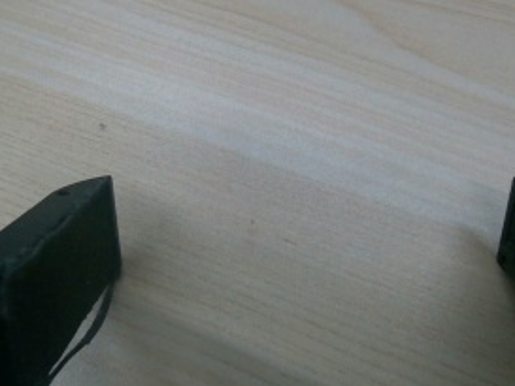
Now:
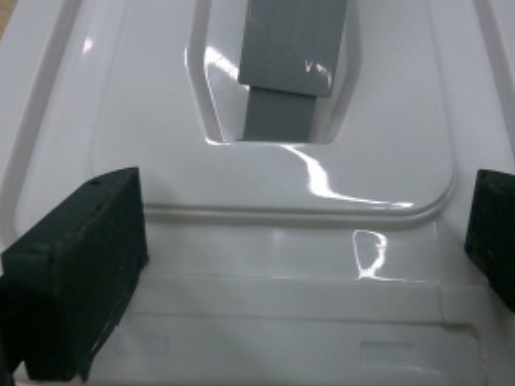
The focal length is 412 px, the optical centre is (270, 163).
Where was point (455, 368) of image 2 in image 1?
out of view
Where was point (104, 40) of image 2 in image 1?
out of view
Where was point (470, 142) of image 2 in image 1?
out of view
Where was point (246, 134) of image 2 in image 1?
out of view
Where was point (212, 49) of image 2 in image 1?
out of view
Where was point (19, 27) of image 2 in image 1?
out of view
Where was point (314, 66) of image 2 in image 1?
out of view
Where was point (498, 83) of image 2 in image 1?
out of view
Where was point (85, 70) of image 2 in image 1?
out of view
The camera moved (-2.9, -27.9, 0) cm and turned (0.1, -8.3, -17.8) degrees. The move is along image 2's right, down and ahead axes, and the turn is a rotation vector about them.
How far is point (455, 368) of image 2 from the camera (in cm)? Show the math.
Same point in image 1: out of view, so can't triangulate
Depth ≈ 8.7 cm
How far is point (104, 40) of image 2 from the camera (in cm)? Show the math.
Same point in image 1: out of view, so can't triangulate
Depth ≈ 16.1 cm
